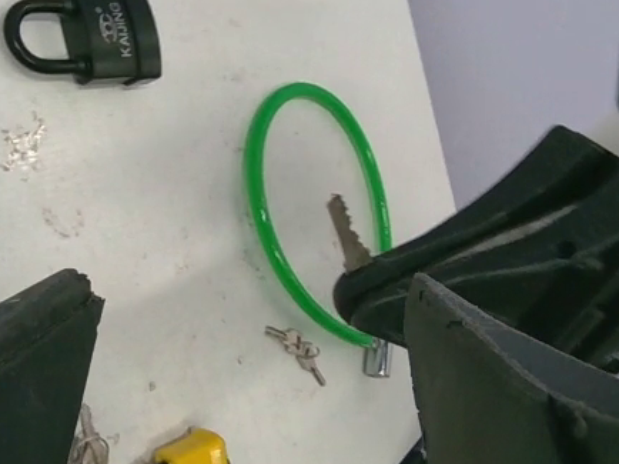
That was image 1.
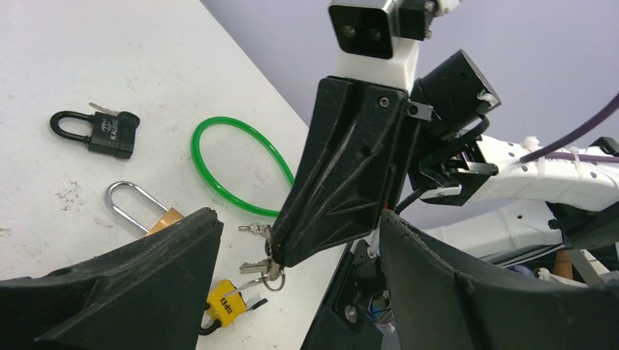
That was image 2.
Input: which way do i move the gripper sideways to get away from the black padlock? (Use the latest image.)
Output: right
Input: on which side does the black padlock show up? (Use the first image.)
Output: left
